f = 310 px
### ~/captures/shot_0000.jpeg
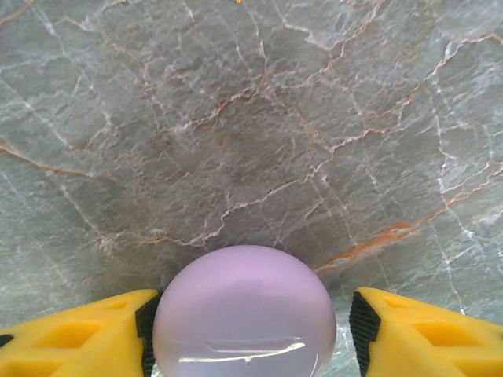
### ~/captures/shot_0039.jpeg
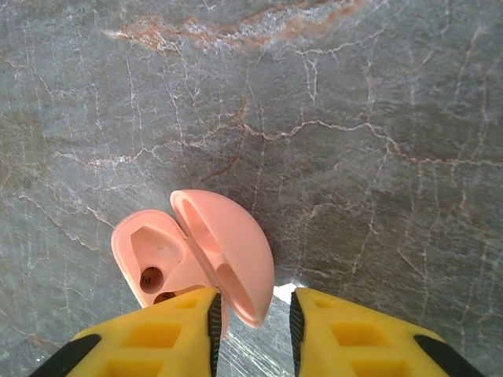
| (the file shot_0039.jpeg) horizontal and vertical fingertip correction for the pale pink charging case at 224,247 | 9mm to the left, then 21mm up |
